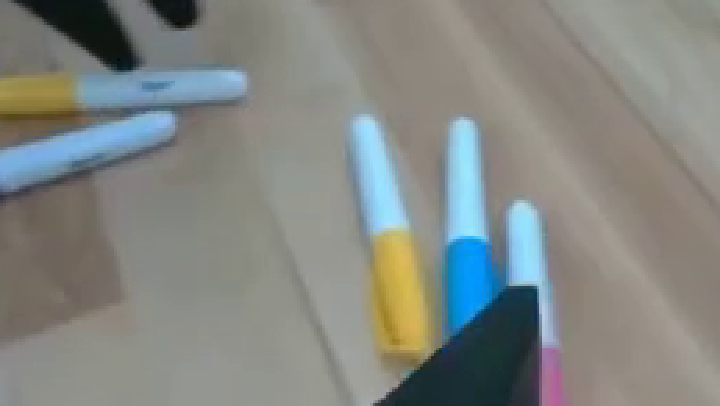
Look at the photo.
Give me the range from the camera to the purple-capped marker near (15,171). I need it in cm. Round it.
roughly 29cm

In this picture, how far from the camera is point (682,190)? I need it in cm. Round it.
roughly 27cm

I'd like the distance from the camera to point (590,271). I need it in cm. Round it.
roughly 25cm

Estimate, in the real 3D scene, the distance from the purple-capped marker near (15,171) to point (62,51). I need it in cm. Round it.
roughly 6cm

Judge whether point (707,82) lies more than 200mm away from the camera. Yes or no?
yes

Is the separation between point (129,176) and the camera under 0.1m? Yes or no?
no

